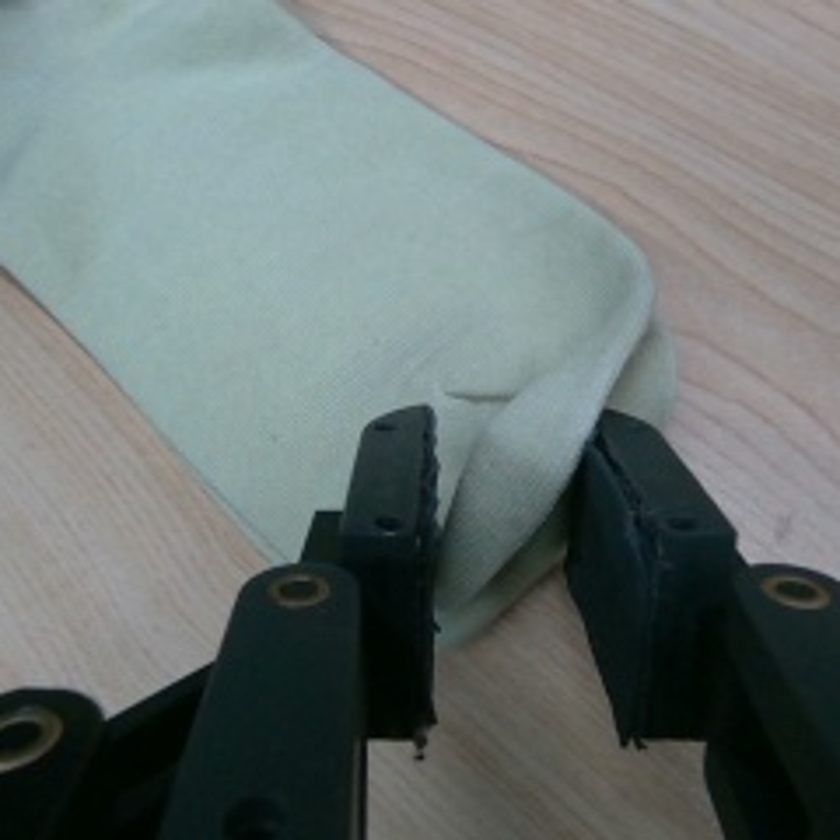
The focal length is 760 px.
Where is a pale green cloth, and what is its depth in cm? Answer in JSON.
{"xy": [309, 267], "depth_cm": 14.3}
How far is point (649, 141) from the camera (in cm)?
13.9
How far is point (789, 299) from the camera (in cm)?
12.7
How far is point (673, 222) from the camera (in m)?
0.134
